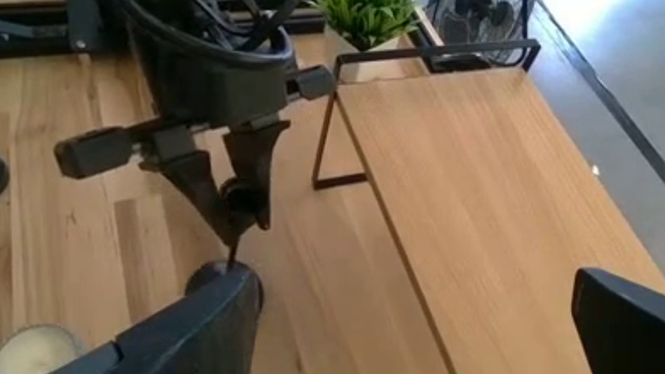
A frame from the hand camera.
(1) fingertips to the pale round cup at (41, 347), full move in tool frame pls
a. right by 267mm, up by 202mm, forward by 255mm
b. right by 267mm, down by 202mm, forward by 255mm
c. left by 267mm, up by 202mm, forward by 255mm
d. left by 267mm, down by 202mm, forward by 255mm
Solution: d
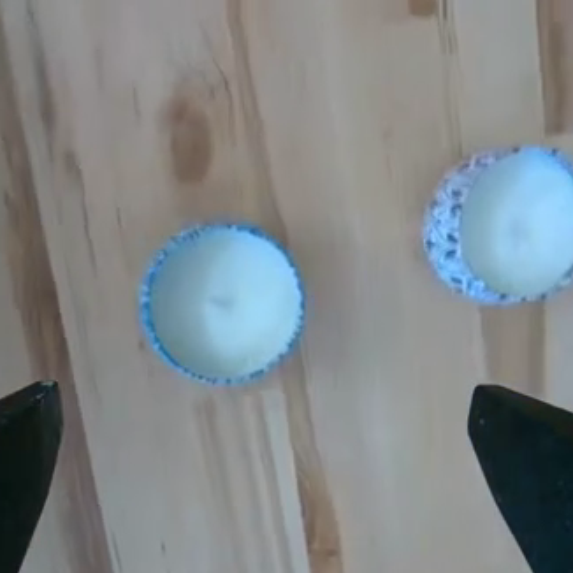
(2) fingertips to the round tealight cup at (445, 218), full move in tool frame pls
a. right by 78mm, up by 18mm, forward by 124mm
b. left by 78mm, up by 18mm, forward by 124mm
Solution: a
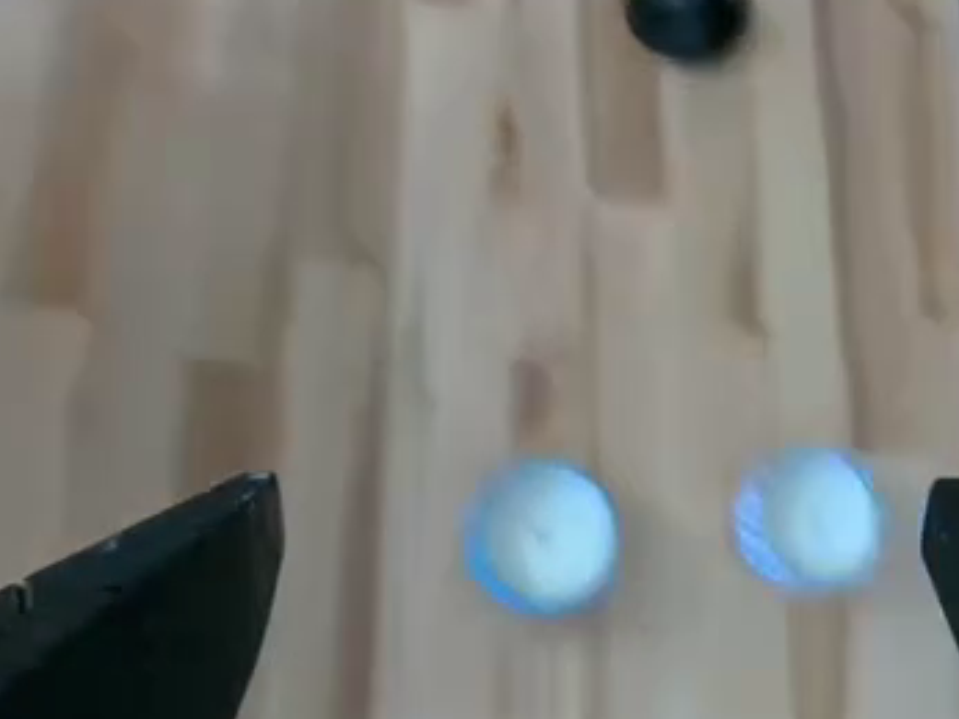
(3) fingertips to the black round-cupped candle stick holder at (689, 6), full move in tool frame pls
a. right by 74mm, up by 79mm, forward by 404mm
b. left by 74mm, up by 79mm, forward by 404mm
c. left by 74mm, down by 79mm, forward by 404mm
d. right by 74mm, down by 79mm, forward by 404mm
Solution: a
